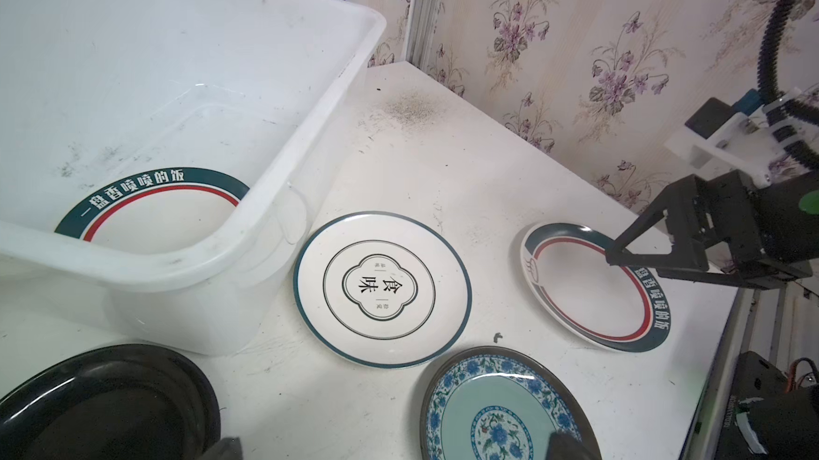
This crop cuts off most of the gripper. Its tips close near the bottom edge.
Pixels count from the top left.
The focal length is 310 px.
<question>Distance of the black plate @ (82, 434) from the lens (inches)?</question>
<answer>8.4 inches</answer>
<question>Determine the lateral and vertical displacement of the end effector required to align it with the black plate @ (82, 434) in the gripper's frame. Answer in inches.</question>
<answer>left: 8.3 inches, down: 3.9 inches</answer>
